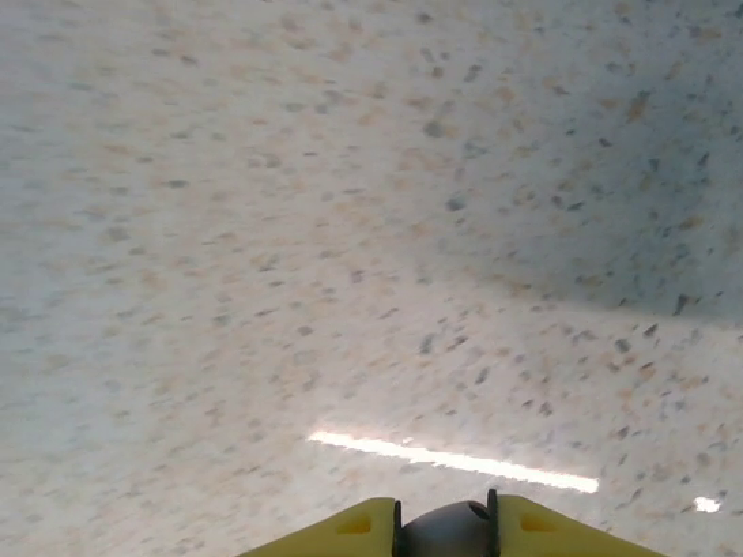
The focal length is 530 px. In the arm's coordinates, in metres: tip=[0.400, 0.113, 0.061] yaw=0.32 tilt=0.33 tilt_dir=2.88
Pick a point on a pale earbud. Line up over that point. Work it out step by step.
Pale earbud: at (442, 541)
Where the gripper would land: (445, 526)
Error right in the image ≈ 0.003 m
Error up in the image ≈ 0.005 m (as if seen from straight overhead; perspective puts the point's pixel below the landing spot)
Image right, in the arm's axes = (cos(yaw), sin(yaw)) = (cos(0.32), sin(0.32)) = (0.949, 0.315)
Image up, in the arm's axes = (-sin(yaw), cos(yaw)) = (-0.315, 0.949)
Move = error right × image right + error up × image up = 0.003 × (0.949, 0.315) + 0.005 × (-0.315, 0.949) = (0.001, 0.006) m
New position = tip + move = (0.400, 0.113) + (0.001, 0.006) = (0.401, 0.119) m
Distance to move = √(0.001² + 0.006²) = 0.006 m
Lined up before the move (within 0.02 m)? 0.006 < 0.02, so yes
